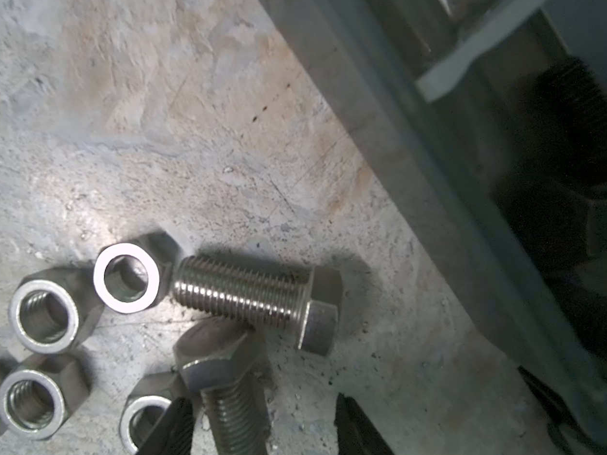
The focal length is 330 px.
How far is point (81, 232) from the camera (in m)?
0.113
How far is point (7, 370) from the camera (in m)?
0.119
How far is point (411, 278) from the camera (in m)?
0.108
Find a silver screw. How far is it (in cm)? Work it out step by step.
Location: (214, 287)
Endpoints: (173, 280), (339, 314)
Apparent size = √((339 − 173)² + (314 − 280)²) = 169 px
Physical size ≈ 5.0 cm
Depth = focal length × physical size ÷ apparent size = 330 × 5.0 ÷ 169 = 9.8 cm
